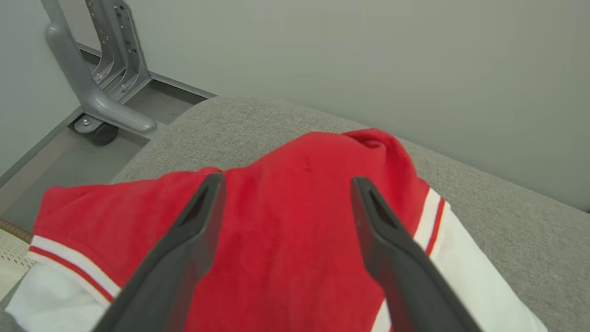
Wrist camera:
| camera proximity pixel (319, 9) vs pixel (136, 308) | Pixel (136, 308) |
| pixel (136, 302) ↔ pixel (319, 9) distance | 41.9 cm |
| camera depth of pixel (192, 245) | 8.4 cm |
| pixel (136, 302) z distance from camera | 6.6 cm |
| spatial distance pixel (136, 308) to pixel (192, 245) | 2.2 cm |
